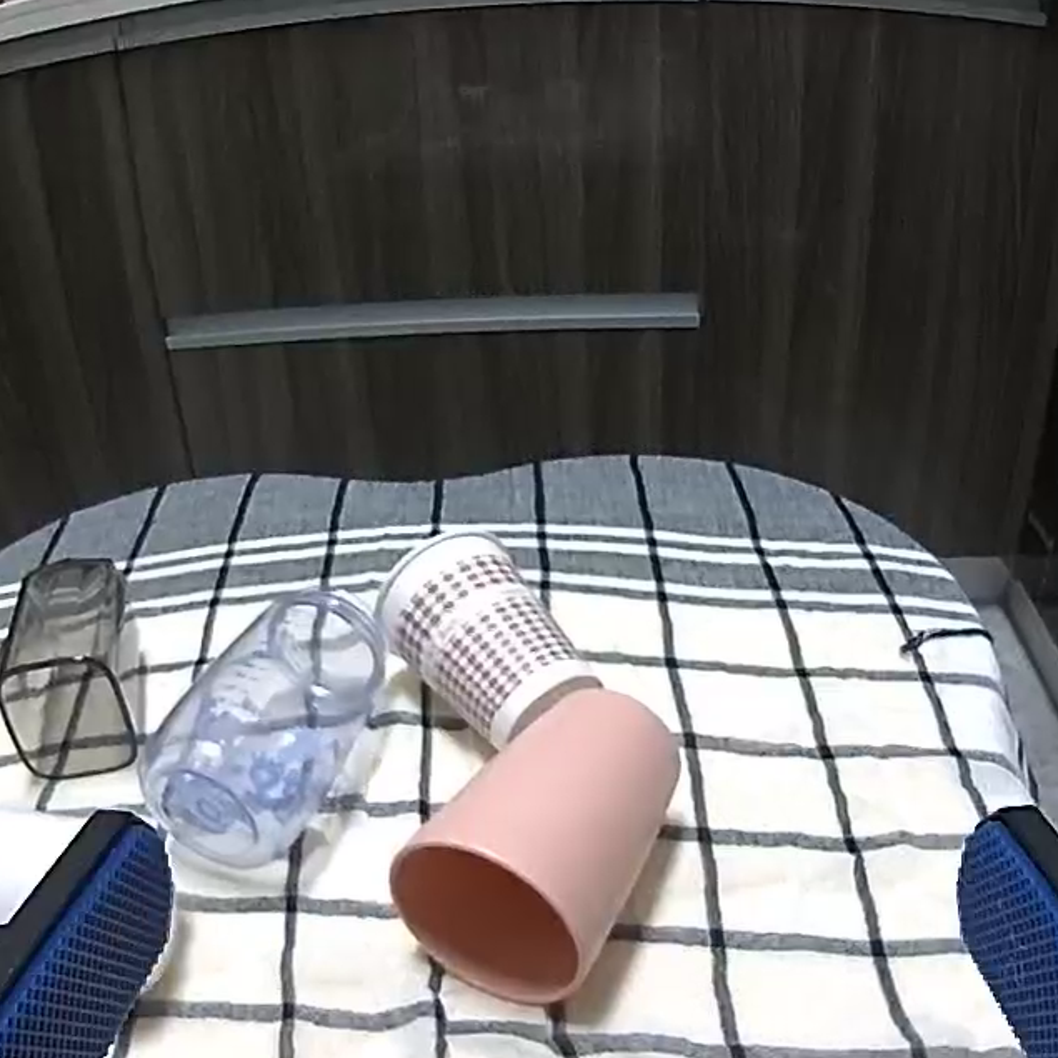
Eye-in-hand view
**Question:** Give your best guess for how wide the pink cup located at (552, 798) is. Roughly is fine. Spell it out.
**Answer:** seven centimetres

